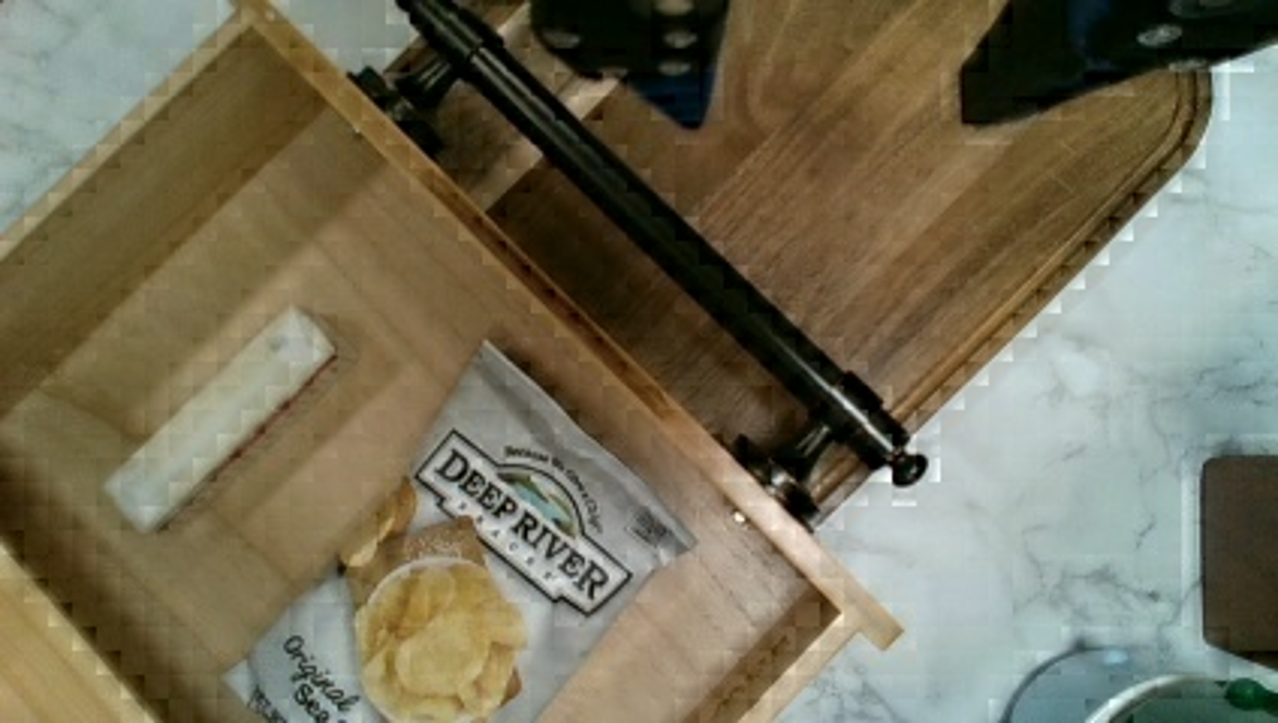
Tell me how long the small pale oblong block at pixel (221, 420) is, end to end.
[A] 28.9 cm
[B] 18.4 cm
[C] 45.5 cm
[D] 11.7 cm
D
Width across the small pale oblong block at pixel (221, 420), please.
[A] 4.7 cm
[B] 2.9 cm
B
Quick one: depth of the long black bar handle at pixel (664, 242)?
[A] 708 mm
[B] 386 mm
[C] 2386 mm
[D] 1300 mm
B
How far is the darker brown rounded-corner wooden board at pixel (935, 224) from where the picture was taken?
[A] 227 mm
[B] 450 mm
B
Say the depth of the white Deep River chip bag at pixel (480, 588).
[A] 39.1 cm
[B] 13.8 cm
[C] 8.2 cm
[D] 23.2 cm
A
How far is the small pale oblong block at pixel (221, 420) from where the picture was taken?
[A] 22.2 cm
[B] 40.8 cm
B
